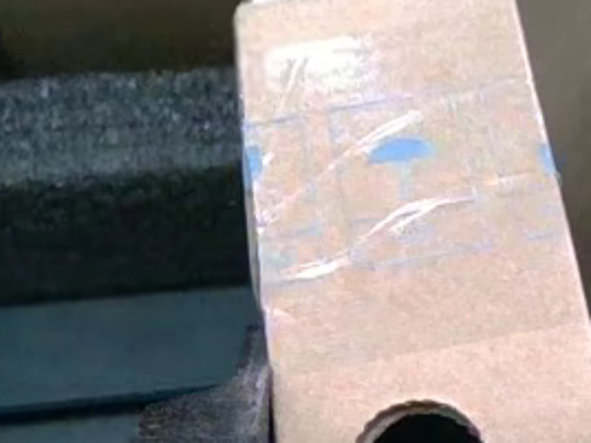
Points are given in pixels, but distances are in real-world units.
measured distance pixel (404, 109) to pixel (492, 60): 18 millimeters
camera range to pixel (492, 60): 168 millimeters
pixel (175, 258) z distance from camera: 372 millimeters
